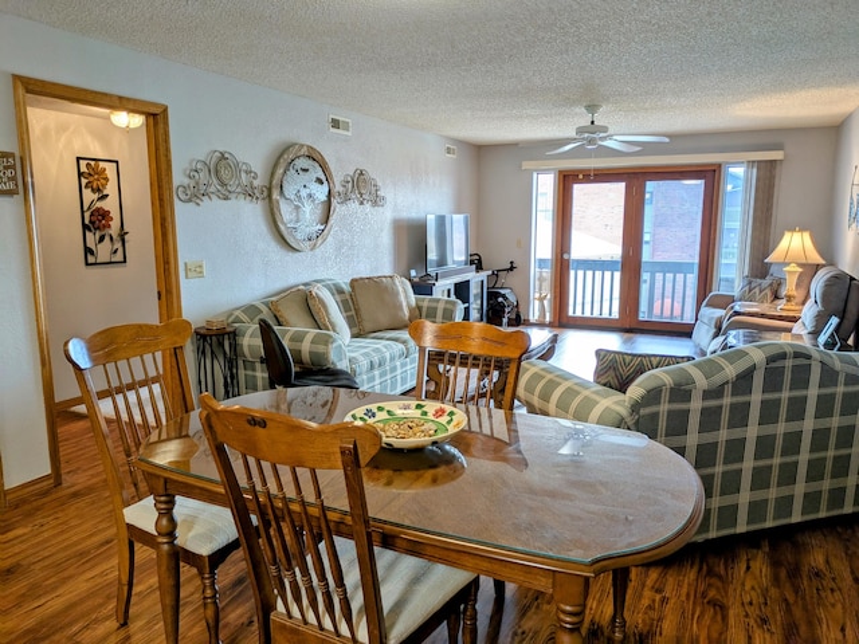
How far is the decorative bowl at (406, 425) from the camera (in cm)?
184.8
